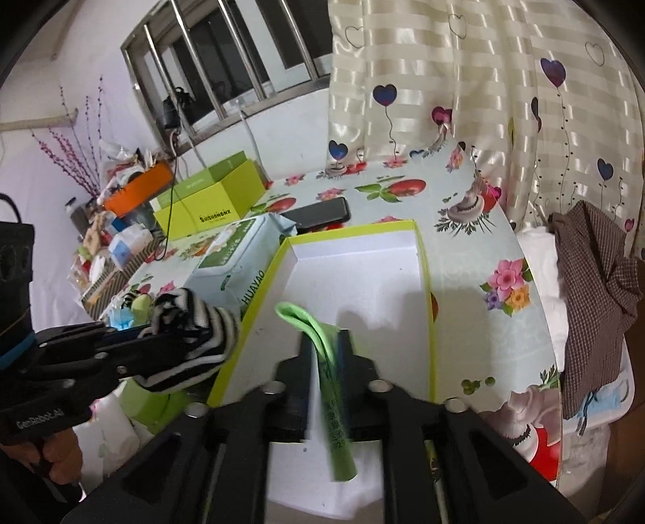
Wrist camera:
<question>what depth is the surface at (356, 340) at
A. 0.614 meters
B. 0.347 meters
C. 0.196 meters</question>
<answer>C.</answer>
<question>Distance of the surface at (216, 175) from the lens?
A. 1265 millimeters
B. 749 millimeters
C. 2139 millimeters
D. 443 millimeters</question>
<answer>D.</answer>
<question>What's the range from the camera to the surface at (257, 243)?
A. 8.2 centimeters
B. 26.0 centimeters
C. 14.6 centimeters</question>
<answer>B.</answer>
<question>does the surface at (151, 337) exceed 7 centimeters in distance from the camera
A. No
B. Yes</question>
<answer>B.</answer>
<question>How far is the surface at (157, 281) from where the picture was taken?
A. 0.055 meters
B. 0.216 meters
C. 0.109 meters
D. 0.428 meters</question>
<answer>D.</answer>
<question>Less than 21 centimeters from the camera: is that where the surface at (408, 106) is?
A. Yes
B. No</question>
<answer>B.</answer>
